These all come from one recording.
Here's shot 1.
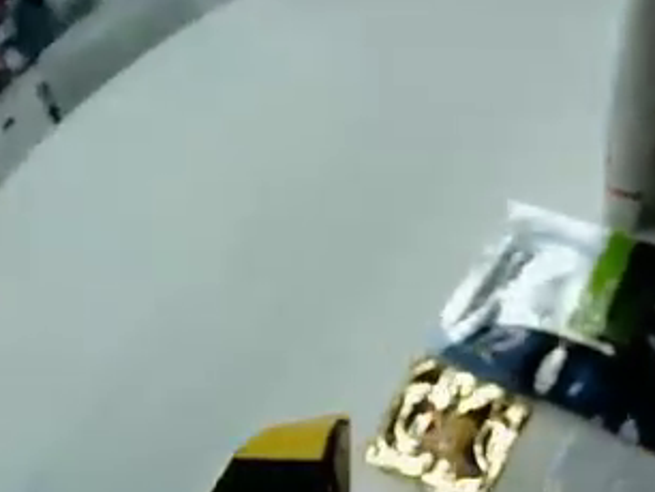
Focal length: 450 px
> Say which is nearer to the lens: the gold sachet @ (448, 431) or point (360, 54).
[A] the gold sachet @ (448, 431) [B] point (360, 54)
A
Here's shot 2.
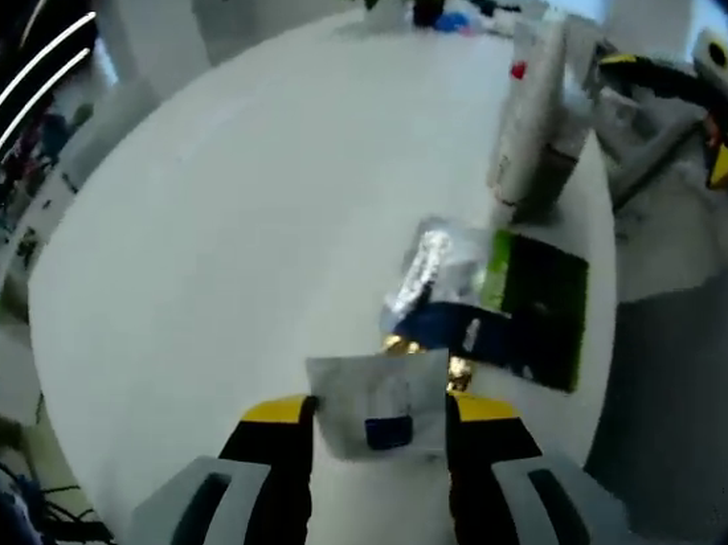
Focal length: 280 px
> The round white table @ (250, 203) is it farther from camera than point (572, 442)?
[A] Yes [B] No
A
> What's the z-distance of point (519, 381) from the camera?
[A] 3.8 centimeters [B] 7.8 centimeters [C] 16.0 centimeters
C
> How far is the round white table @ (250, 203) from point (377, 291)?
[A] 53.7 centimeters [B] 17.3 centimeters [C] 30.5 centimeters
B
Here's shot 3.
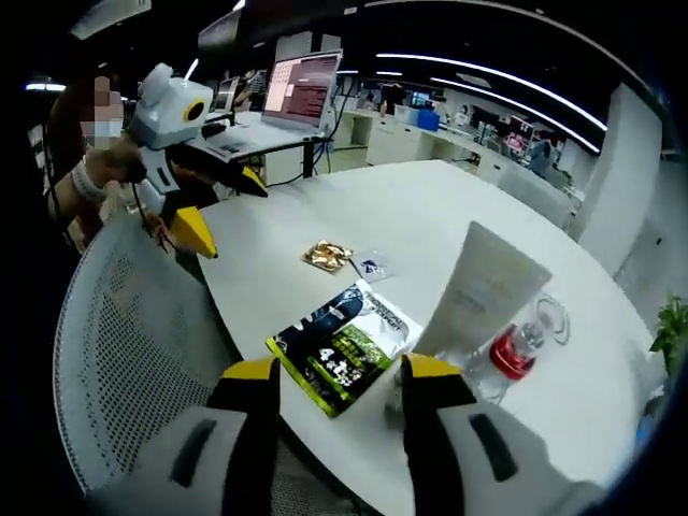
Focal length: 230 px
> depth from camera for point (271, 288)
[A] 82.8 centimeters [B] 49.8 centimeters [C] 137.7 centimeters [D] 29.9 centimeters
D
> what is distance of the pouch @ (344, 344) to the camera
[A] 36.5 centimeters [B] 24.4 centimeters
B
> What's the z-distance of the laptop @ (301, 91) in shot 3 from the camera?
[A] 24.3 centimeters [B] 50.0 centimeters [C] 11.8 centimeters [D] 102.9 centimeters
B
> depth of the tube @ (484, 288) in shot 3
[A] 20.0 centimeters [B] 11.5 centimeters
B
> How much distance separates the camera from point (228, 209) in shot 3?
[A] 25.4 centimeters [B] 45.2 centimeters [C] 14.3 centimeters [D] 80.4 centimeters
B
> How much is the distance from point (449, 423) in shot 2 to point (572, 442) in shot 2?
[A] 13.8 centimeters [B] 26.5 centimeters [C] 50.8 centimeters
A
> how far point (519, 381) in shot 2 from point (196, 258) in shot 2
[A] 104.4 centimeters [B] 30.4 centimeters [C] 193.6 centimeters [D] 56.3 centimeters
B
